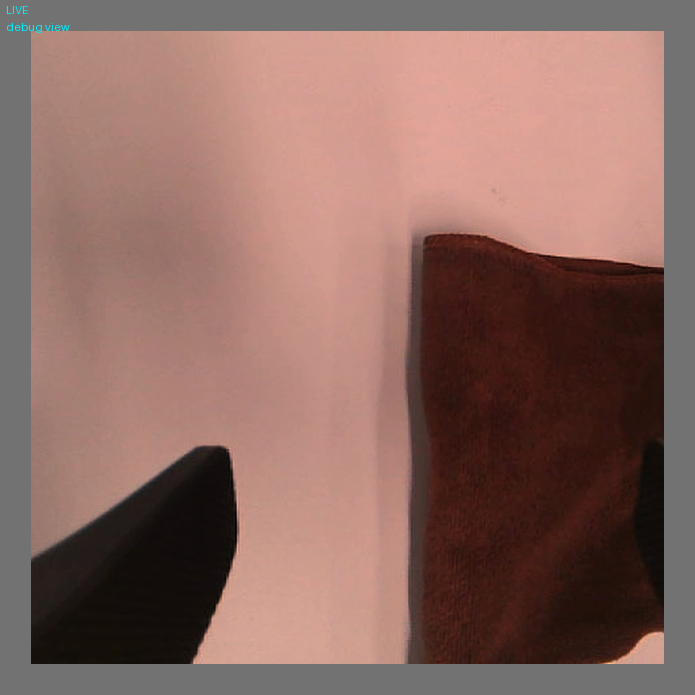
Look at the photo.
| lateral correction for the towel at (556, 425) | right |
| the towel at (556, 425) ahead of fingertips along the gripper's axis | 0.130 m |
